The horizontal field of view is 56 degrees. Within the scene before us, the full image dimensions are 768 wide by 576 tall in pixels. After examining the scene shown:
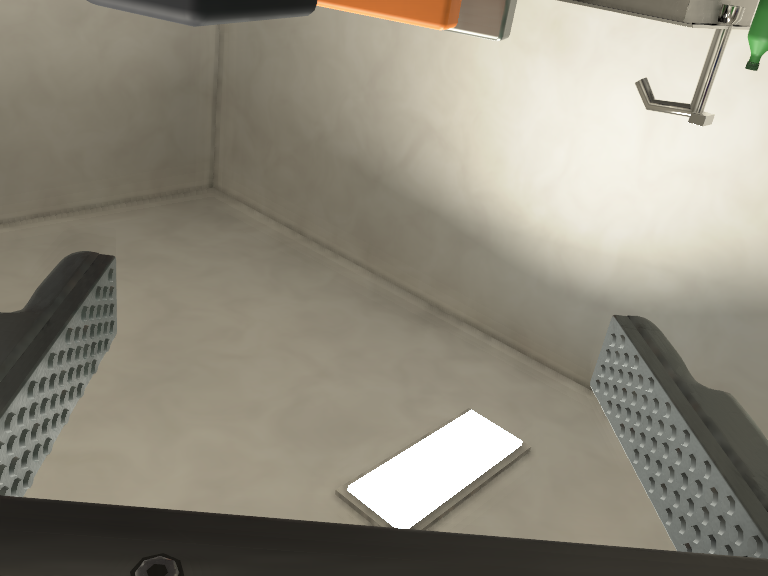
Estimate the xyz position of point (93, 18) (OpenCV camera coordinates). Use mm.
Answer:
(-2168, -2011, 5369)

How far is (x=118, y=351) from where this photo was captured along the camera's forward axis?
420.5 cm

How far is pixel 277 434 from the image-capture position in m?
3.749

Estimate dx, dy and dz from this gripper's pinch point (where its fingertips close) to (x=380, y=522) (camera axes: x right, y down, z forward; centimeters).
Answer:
(-1.2, 105.4, 309.5)

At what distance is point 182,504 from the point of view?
10.569 ft

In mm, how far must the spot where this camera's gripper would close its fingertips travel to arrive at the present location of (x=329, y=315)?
4810

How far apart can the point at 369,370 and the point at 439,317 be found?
3.091 ft

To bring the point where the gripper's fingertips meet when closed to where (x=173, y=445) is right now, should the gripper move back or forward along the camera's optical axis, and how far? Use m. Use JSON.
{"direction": "forward", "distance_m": 3.393}

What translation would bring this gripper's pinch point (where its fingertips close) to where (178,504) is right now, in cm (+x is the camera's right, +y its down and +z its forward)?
(-91.5, 96.0, 305.3)

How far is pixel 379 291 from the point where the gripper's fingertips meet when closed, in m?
5.232

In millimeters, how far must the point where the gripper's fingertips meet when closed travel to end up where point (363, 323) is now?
4770

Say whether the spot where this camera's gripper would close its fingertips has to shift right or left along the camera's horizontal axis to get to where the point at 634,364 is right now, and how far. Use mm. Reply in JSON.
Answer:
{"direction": "right", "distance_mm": 56}

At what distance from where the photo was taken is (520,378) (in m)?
4.591

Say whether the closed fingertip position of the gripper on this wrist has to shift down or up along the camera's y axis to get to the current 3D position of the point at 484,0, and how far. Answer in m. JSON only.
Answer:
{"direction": "up", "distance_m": 0.107}

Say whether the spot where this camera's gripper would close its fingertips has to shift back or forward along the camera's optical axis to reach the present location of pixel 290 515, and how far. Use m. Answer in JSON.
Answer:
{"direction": "forward", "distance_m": 3.093}

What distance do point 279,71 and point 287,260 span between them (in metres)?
1.548

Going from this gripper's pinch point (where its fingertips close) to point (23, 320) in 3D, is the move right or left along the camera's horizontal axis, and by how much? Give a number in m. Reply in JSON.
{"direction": "left", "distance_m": 0.058}

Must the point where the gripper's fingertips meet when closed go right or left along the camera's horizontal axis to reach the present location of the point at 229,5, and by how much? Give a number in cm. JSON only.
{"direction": "left", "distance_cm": 2.3}

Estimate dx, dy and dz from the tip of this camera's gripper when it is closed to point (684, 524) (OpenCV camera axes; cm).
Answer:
(5.6, 3.3, -3.9)

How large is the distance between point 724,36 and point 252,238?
404.8 centimetres
